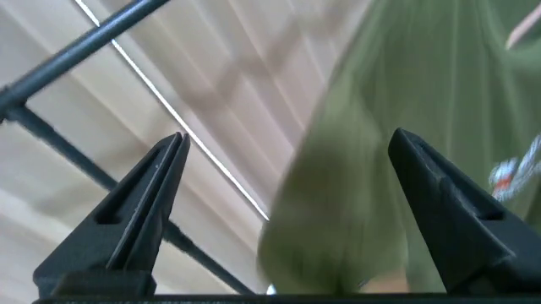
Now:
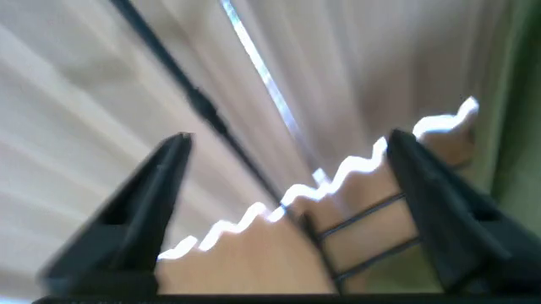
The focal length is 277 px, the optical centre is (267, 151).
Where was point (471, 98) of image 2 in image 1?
hidden
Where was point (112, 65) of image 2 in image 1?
[83, 194]
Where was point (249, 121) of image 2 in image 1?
[219, 219]
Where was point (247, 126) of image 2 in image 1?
[217, 224]
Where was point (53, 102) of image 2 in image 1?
[24, 235]
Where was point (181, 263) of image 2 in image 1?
out of view
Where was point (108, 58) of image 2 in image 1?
[79, 189]
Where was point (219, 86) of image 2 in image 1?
[185, 194]
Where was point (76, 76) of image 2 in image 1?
[48, 208]
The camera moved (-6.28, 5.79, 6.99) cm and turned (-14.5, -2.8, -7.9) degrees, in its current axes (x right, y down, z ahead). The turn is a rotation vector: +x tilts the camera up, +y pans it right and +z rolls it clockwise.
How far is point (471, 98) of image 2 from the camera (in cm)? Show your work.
In image 1: hidden, so can't triangulate
Depth by eye ~ 92.4 cm
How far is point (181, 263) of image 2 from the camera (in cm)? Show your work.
In image 1: out of view, so can't triangulate
Depth by eye ~ 118.6 cm
